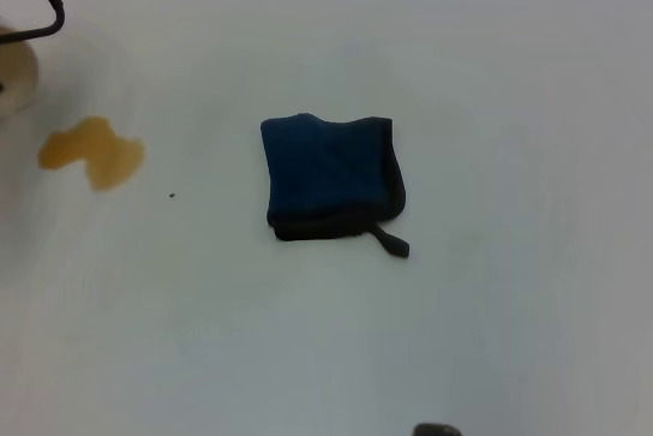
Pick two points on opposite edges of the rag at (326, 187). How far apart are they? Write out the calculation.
True size ~ 10.5 cm
Edge pixels: (270, 191), (402, 182)
Apparent size = sqrt((402 - 270)**2 + (191 - 182)**2) = 132 px
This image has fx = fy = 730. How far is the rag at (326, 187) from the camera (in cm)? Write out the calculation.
Distance from the camera = focal length * true size / apparent size = 730 * 10.5 / 132 = 58.1 cm
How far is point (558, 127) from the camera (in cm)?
61.3
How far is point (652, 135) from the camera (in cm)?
60.3
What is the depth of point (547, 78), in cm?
64.4
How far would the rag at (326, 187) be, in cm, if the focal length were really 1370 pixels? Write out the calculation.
Distance from the camera = focal length * true size / apparent size = 1370 * 10.5 / 132 = 109.0 cm
